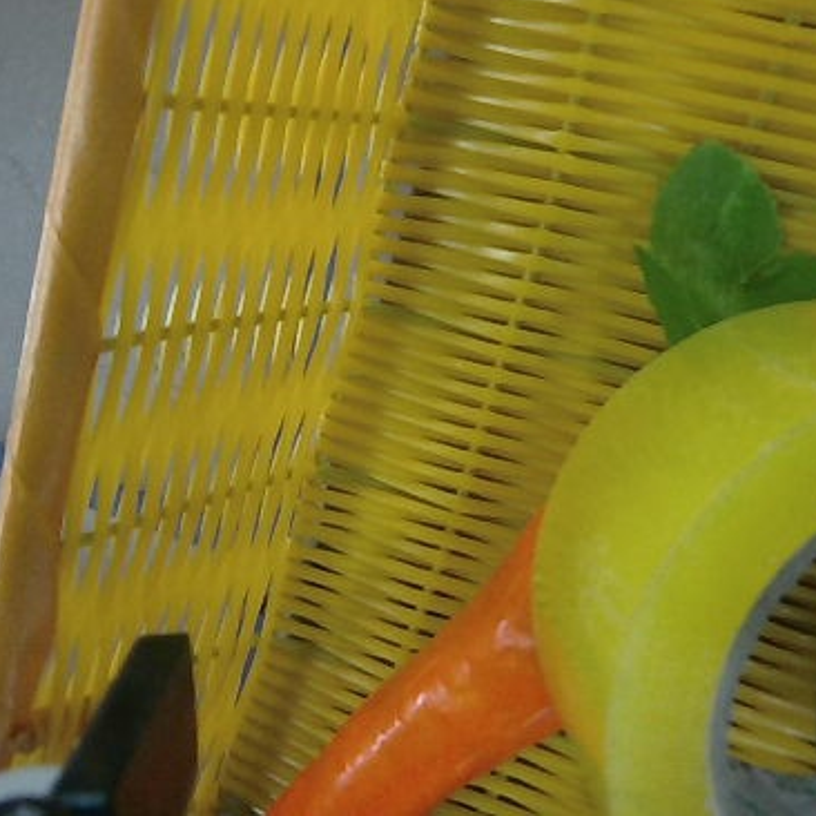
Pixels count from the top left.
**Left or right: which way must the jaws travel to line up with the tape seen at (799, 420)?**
right

